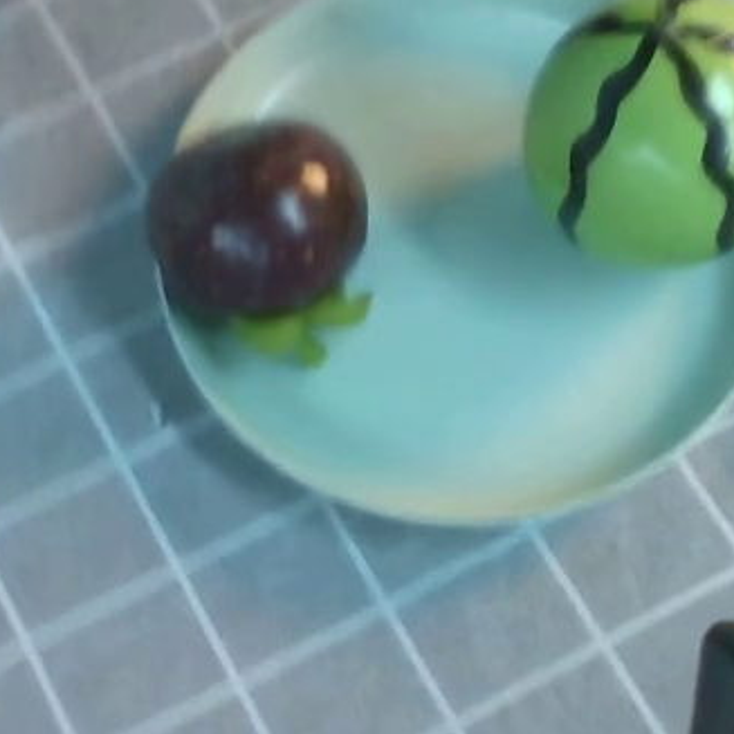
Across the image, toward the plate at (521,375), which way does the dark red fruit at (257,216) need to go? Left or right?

Right.

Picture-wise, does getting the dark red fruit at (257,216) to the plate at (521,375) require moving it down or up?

Down.

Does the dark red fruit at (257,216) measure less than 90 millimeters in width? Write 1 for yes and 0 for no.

1

